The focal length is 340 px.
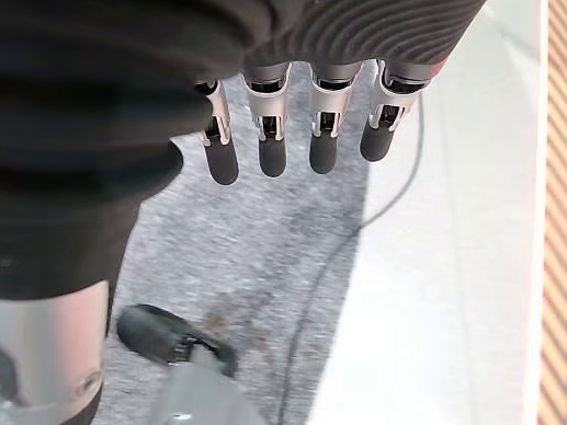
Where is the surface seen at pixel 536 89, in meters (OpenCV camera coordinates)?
(0.675, -0.326, 0.951)

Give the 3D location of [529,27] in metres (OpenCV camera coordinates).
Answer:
(0.692, -0.517, 1.019)

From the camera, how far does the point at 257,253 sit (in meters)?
0.62

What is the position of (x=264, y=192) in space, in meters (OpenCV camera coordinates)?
(-0.034, -0.036, 0.659)

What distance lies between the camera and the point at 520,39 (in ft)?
3.26

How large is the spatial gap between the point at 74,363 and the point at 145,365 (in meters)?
0.55

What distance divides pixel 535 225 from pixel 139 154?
972 millimetres

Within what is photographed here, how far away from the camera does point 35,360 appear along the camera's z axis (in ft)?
0.18

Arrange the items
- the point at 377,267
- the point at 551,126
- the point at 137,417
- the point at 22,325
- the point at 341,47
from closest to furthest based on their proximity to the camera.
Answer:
the point at 22,325, the point at 341,47, the point at 137,417, the point at 377,267, the point at 551,126

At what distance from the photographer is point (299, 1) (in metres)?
0.07

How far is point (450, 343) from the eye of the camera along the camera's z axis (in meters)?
0.67

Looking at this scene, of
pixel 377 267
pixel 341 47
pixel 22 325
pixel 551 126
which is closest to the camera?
pixel 22 325

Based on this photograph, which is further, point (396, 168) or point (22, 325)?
point (396, 168)

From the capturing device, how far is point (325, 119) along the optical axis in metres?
0.17

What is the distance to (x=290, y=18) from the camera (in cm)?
7.6

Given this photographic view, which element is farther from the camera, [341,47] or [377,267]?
[377,267]

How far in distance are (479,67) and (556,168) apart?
31.8cm

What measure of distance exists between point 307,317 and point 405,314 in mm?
203

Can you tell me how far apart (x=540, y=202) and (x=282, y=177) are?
25.09 inches

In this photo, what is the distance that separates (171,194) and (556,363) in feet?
2.79

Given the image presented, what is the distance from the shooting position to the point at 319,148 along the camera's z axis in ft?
0.64

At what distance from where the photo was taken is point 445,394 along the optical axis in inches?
25.11

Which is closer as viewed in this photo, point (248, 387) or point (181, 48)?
point (181, 48)
